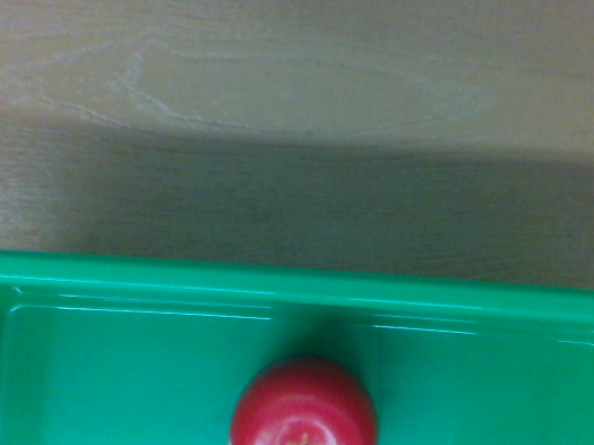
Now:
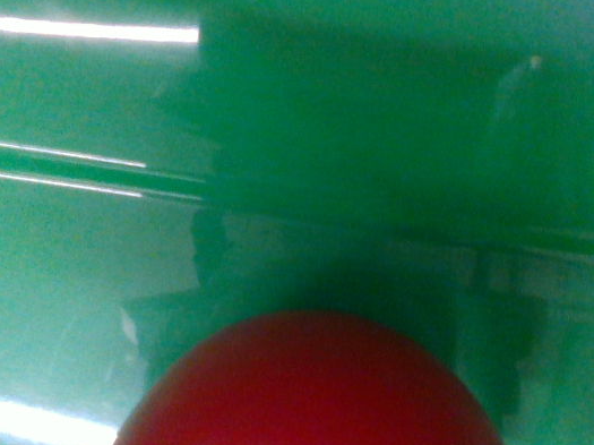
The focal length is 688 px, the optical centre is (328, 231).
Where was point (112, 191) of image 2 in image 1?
[220, 316]
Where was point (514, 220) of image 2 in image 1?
[378, 314]
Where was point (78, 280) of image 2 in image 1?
[208, 353]
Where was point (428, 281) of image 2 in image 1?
[347, 342]
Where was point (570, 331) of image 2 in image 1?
[406, 357]
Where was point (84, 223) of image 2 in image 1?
[209, 330]
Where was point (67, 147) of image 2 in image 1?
[202, 301]
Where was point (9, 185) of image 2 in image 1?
[179, 317]
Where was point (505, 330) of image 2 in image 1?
[380, 359]
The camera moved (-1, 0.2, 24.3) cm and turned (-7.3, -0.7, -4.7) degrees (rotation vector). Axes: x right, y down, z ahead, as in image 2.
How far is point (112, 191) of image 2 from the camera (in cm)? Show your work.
In image 1: (220, 316)
Lens distortion: small
Without the rotation = (220, 316) rotated by (7.3, 0.7, 4.7) degrees = (226, 219)
Parallax in x = 226 − 112 = 114 px
Pixels from centre = 226 − 328 = -102 px
Depth = (focal length × move right − pixels from centre × move ahead) / parallax = (688 × (-1) − (-102) × 24.3) / 114 = (-688 − (-2478.6)) / 114 = 1790.6 / 114 = 15.7 cm
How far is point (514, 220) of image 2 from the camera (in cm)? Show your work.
In image 1: (378, 314)
Lens distortion: small
Without the rotation = (378, 314) rotated by (7.3, 0.7, 4.7) degrees = (383, 230)
Parallax in x = 383 − 514 = -131 px
Pixels from centre = 383 − 328 = 55 px
Depth = (focal length × move right − pixels from centre × move ahead) / parallax = (688 × (-1) − 55 × 24.3) / (-131) = (-688 − 1336.5) / (-131) = -2024.5 / (-131) = 15.5 cm
